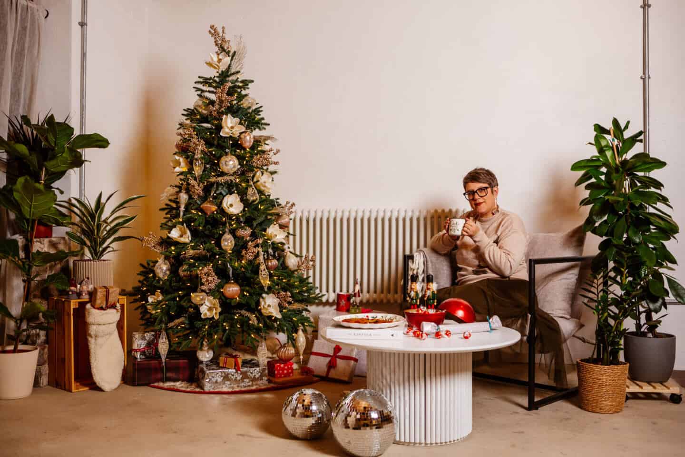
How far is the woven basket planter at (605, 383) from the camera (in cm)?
290.4
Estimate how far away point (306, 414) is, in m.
2.46
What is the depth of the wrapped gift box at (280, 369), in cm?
344.7
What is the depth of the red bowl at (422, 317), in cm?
250.0
